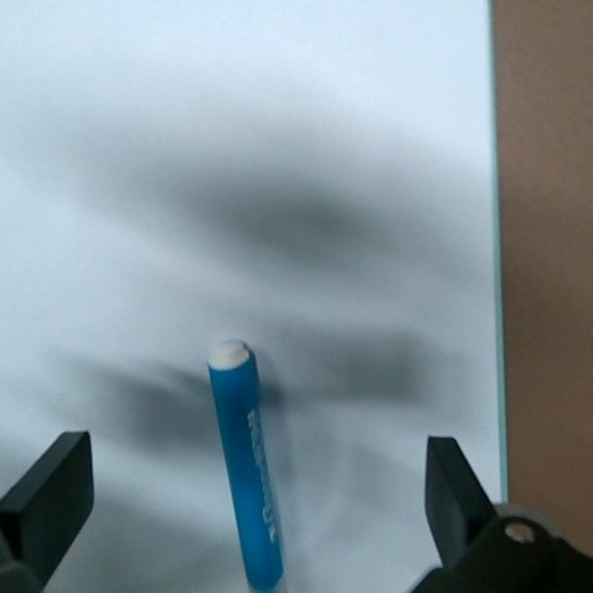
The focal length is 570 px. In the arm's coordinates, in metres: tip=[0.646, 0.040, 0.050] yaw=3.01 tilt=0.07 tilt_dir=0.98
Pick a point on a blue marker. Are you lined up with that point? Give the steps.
Blue marker: at (247, 477)
Where the gripper would land: (275, 376)
Offset right in the image: about -0.011 m
Offset up in the image: about -0.035 m
Image right, in the arm's axes = (cos(yaw), sin(yaw)) = (cos(3.01), sin(3.01)) = (-0.991, 0.131)
Image up, in the arm's axes = (-sin(yaw), cos(yaw)) = (-0.131, -0.991)
Move = offset right * image right + offset up * image up = -0.011 * (-0.991, 0.131) + (-0.035) * (-0.131, -0.991) = (0.015, 0.033) m
Target = tip + move = (0.646, 0.040) + (0.015, 0.033) = (0.661, 0.073) m
Length of the move = sqrt(0.015^2 + 0.033^2) = 0.036 m
Lined up (within 0.02 m)? 0.036 >= 0.02, so no
